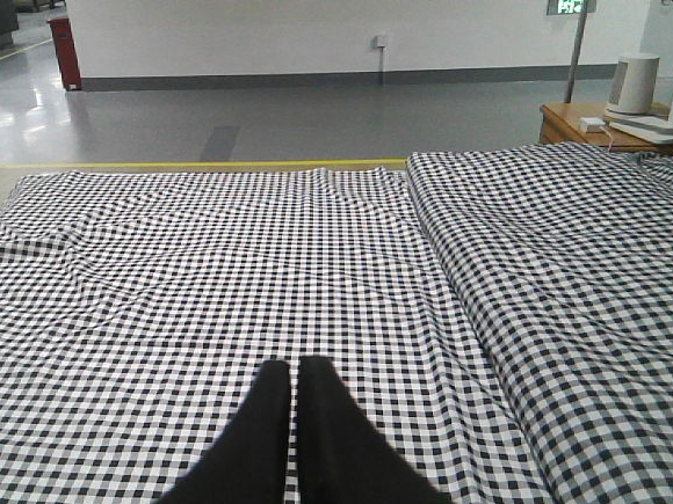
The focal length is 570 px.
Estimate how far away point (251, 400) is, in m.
0.095
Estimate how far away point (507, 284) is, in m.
0.853
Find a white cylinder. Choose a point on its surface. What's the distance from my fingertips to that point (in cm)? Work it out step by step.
Where the fingertips would meet: at (296, 397), depth ~ 12.0 cm
White cylinder: at (634, 84), depth ~ 172.4 cm
Forward = object depth - fingertip depth = 172.4 - 12.0 = 160.4 cm
Right of the fingertips ~ 100.6 cm
Down from the fingertips ~ -53.9 cm
Distance = sqrt(forward**2 + right**2 + down**2) = sqrt(160.4**2 + 100.6**2 + (-53.9)**2) = 196.9 cm
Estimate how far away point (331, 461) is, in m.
0.078
